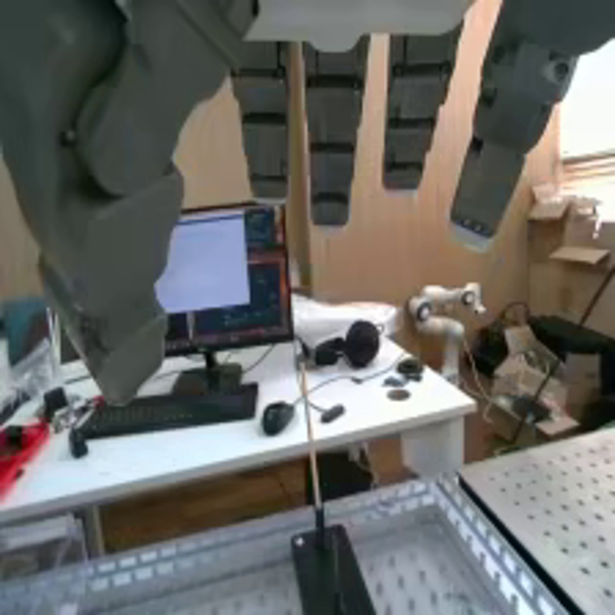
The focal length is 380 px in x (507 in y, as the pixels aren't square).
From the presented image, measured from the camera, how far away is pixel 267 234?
1.111m

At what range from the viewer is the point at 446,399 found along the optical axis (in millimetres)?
906

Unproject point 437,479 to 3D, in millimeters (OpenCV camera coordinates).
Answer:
(183, 188, 541)

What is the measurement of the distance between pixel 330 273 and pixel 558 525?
2266mm

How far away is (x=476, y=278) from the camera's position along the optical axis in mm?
3023

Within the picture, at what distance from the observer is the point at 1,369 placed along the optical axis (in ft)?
3.956

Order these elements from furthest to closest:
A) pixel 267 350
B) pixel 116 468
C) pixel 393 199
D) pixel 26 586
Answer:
pixel 393 199, pixel 267 350, pixel 116 468, pixel 26 586

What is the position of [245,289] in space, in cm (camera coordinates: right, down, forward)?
(-19.3, -3.7, 110.9)

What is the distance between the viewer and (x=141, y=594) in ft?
1.390

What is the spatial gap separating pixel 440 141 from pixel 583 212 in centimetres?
110.6

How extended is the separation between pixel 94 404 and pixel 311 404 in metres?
0.619

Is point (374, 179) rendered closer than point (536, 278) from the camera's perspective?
Yes

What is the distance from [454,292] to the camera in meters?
2.784

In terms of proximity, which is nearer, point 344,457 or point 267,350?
point 344,457

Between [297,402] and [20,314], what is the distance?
2182 millimetres

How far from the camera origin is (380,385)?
3.325 ft

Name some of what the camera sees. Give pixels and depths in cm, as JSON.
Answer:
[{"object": "white desk", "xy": [207, 448], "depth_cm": 81.2}]

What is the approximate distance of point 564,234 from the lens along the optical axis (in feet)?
9.344
